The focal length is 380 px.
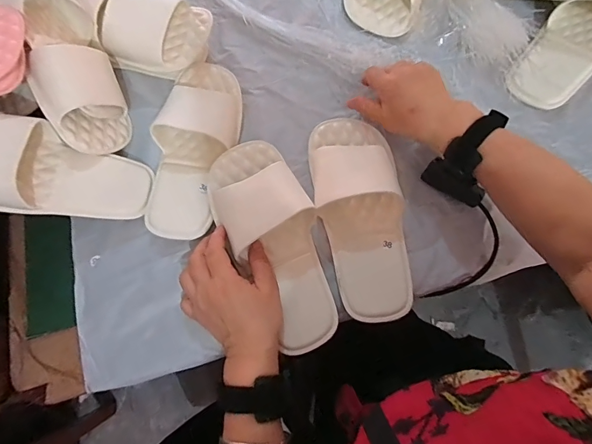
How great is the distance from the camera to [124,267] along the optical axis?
442 mm

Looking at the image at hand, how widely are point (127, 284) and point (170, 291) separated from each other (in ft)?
0.157

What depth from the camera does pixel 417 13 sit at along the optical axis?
50.0cm

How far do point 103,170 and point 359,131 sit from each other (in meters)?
0.305

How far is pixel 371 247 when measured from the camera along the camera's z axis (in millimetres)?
422

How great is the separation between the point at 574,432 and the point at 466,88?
409 mm

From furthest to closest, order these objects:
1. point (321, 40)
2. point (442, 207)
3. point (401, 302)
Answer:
point (321, 40), point (442, 207), point (401, 302)

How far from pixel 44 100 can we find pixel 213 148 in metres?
0.181

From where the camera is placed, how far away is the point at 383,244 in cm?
42.1

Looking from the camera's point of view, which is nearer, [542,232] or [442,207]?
[542,232]

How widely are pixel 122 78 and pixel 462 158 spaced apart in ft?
1.446

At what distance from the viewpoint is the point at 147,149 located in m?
0.478

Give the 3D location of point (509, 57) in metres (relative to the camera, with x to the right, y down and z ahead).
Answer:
(0.289, -0.224, 0.475)

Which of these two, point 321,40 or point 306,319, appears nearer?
point 306,319

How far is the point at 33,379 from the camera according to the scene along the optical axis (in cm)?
41.9

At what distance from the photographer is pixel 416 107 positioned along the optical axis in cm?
39.4

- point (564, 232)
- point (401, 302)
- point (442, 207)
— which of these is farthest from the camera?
point (442, 207)

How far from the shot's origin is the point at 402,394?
35.3cm

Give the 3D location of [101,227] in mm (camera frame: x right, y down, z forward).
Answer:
(-225, 4, 451)

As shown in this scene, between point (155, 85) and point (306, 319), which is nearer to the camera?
point (306, 319)

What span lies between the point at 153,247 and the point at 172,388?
0.728 m

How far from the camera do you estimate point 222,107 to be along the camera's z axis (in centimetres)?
44.8

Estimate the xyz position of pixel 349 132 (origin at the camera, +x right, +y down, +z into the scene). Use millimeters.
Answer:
(67, -113, 455)
